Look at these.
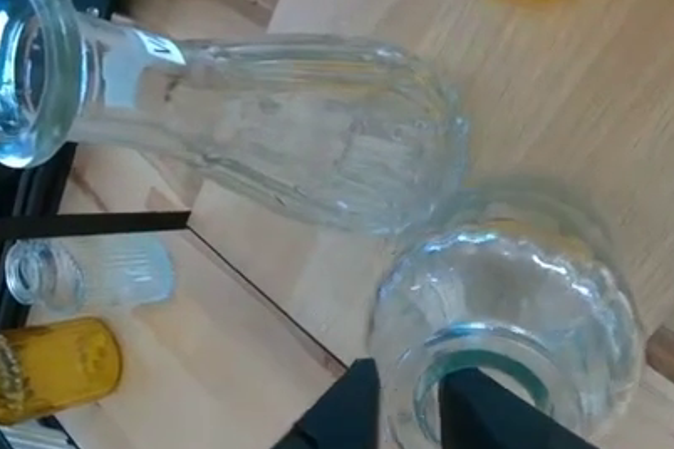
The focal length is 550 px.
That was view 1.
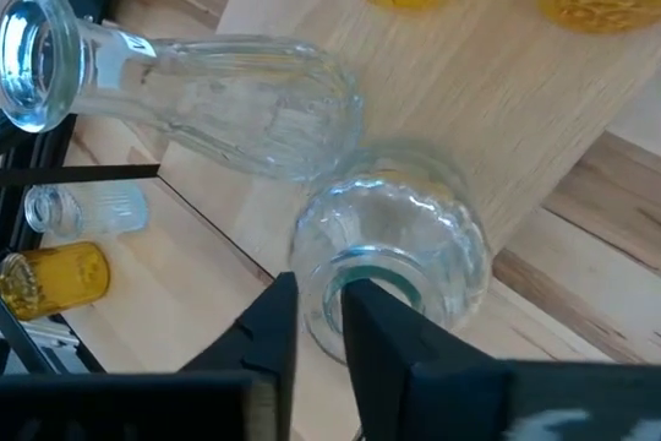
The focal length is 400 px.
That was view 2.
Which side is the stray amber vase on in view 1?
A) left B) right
A)

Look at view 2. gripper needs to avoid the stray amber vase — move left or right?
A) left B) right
B)

